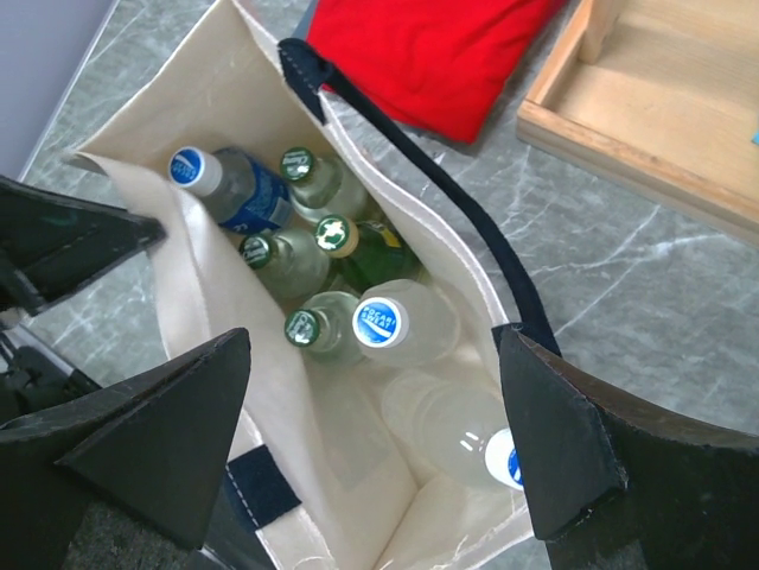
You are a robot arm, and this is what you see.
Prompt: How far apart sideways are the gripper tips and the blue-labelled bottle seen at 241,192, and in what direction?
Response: Lining my fingers up with the blue-labelled bottle seen at 241,192 takes a sideways move of 10.7 cm to the left.

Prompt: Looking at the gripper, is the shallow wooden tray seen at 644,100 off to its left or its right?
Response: Compared with the jaws, the shallow wooden tray is off to the right.

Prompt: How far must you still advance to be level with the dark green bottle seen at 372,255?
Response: The gripper's remaining advance to be level with the dark green bottle seen at 372,255 is 16.5 cm.

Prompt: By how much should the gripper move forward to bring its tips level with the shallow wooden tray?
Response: The axial distance from the jaws to the shallow wooden tray is 34.1 cm.

